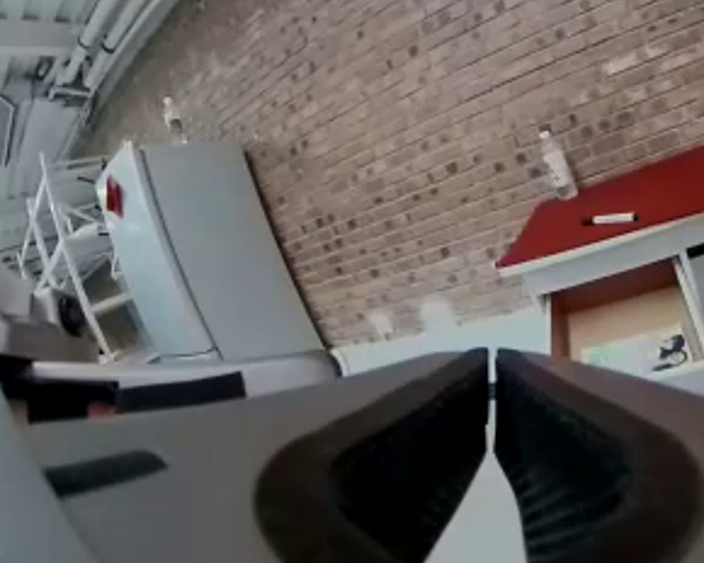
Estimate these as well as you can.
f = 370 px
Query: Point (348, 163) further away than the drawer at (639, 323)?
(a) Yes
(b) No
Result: (a)
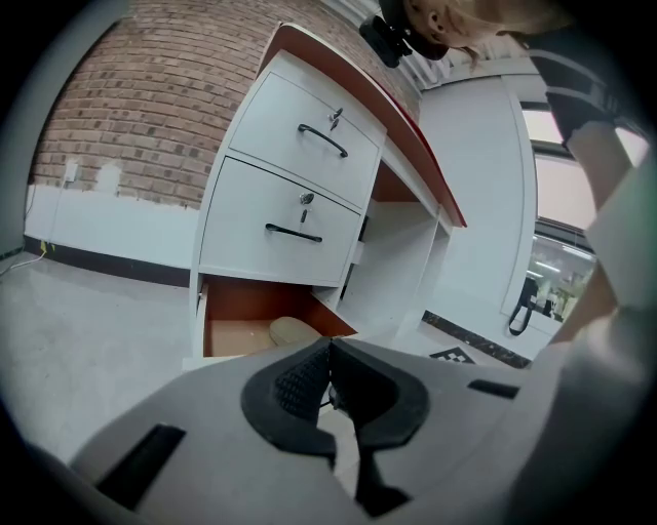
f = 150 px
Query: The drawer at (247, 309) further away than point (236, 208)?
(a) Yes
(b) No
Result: (a)
